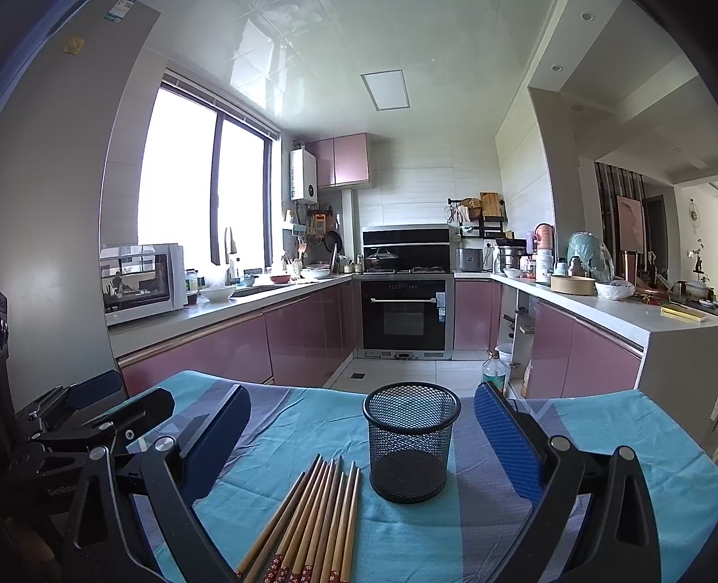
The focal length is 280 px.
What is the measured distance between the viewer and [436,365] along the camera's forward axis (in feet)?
7.513

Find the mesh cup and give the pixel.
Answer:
(410,444)

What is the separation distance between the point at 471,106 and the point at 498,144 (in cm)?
69.5

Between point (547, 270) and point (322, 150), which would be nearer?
point (547, 270)

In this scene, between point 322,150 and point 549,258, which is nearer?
point 549,258

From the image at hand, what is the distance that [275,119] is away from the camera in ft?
6.418

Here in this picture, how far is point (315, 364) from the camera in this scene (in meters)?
1.698

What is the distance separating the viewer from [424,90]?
5.192 feet

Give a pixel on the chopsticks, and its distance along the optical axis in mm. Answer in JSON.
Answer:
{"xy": [314, 515], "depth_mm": 196}

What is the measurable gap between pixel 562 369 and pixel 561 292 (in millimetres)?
311

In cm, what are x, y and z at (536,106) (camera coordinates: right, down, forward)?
(118.7, -137.5, 118.6)

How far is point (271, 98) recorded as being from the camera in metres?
1.609

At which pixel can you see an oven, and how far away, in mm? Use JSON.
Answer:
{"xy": [406, 314], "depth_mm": 2381}

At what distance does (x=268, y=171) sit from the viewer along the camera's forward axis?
2.210 m

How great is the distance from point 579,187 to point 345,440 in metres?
1.966

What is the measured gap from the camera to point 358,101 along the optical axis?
1.780m

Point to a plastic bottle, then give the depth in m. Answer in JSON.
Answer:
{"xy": [493, 370], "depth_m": 1.587}

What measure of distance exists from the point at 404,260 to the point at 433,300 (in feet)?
1.852

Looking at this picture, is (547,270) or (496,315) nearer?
(547,270)

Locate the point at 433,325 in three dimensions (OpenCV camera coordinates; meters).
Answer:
(0.625, 0.132, 2.340)

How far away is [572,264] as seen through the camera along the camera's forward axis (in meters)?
1.027
